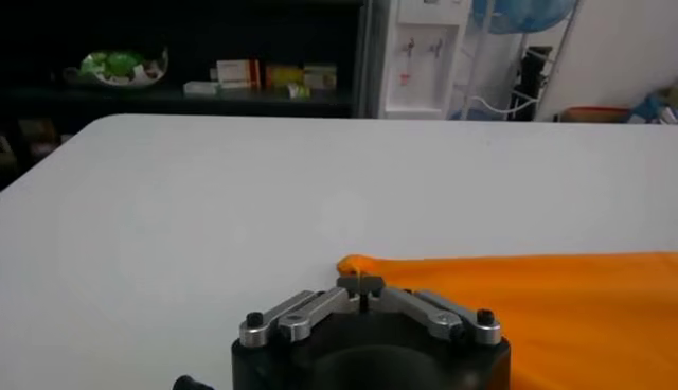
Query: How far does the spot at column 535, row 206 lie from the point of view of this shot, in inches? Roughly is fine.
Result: Approximately 12 inches.
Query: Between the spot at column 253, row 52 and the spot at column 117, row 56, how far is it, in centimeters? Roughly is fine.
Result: They're about 53 centimeters apart.
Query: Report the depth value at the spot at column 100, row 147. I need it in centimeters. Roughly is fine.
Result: Roughly 36 centimeters from the viewpoint.
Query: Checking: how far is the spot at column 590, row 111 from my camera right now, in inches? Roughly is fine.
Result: I'd estimate 72 inches.
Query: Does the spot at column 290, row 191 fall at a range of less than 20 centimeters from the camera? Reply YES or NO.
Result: NO.
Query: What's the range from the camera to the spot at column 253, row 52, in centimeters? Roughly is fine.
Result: Maybe 152 centimeters.
